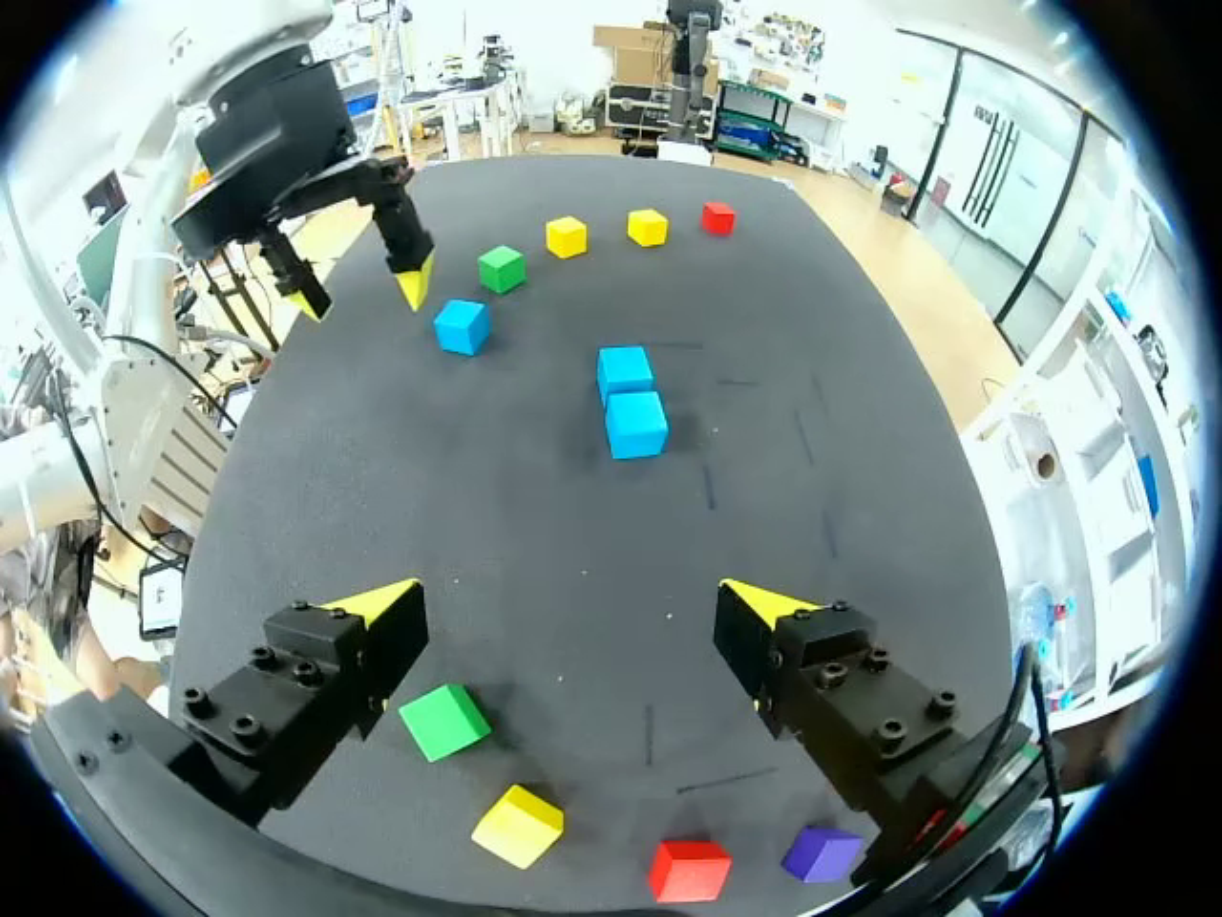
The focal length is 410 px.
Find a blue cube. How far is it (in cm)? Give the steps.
Location: (638, 428)
Opposite edges: (633, 392), (639, 456)
Size in the image = √((639 − 633)² + (456 − 392)²) = 64 px
Real size ≈ 3.9 cm
Depth = focal length × real size ÷ size in the image = 410 × 3.9 ÷ 64 = 25.0 cm
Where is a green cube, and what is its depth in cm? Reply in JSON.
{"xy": [443, 721], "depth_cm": 14.2}
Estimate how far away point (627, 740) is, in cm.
16.4
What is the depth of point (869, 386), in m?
0.297
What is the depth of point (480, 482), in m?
0.242
